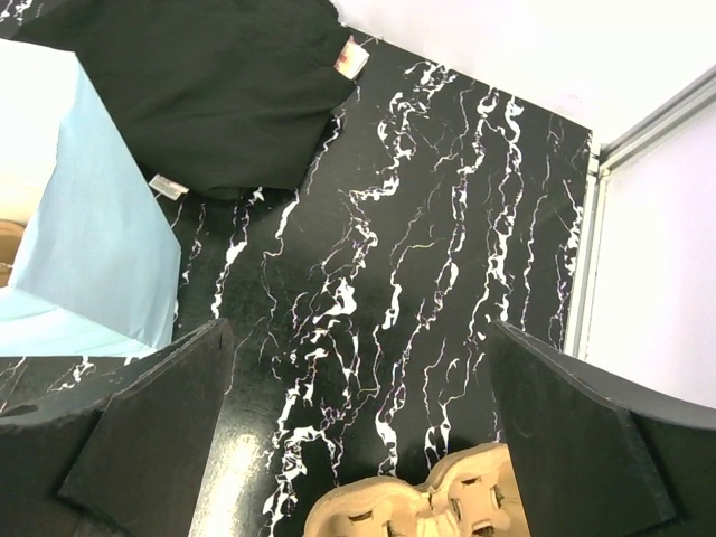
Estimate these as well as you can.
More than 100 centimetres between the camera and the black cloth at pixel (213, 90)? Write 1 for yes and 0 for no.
0
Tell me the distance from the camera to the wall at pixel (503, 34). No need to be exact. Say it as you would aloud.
Fifty-two centimetres.
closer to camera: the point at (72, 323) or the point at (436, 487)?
The point at (72, 323).
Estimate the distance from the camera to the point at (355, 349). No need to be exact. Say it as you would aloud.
Forty-five centimetres.
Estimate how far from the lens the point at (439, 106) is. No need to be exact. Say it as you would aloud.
Fifty-seven centimetres.
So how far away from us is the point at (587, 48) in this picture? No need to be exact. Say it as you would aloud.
Fifty-one centimetres.
